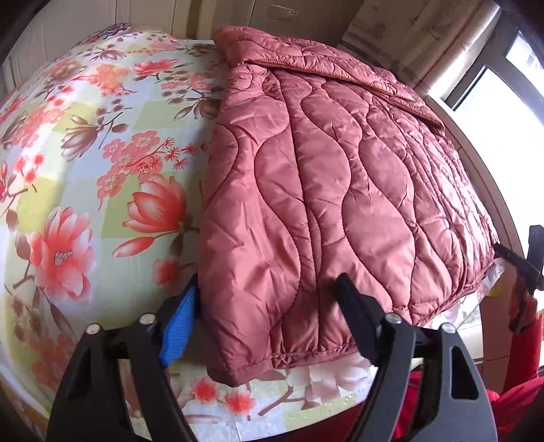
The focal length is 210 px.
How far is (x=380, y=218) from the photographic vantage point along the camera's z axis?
157 mm

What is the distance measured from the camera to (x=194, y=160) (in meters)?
0.161

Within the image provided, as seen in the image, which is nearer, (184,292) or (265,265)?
(184,292)

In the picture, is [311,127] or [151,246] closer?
[151,246]

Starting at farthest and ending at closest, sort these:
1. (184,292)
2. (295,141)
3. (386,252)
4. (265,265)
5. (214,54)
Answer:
(214,54) → (295,141) → (386,252) → (265,265) → (184,292)

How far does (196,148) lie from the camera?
0.167 metres

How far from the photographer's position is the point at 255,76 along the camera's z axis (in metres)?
0.211

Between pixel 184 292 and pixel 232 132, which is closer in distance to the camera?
pixel 184 292

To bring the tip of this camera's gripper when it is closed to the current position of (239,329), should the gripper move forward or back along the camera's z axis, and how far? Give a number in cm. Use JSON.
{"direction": "back", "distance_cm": 4.0}

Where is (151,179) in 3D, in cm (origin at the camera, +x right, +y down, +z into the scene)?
(-9.3, -3.6, 14.3)

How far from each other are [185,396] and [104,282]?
0.289 feet

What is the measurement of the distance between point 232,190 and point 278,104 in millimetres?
124

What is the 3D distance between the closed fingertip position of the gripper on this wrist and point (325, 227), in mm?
51

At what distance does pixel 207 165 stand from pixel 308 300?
4.99 inches

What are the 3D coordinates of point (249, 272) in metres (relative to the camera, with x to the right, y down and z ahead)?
(-0.011, 0.024, 0.106)

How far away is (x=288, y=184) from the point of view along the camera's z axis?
0.148m

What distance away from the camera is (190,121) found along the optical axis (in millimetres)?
182

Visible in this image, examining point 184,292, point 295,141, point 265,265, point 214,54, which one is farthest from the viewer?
point 214,54

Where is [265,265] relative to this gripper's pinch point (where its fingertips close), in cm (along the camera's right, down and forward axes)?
(-0.3, -1.3, -1.5)

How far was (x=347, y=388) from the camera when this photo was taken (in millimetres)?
110

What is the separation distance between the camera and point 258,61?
0.712 feet

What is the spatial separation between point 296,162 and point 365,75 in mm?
282

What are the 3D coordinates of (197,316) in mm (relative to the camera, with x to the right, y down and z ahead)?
(-39, 49, 101)

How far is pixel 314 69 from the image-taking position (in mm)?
247

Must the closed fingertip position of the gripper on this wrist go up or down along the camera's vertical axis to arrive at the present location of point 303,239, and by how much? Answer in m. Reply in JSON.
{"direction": "up", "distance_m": 0.026}

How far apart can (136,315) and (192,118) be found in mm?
183

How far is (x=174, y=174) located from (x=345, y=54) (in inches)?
16.32
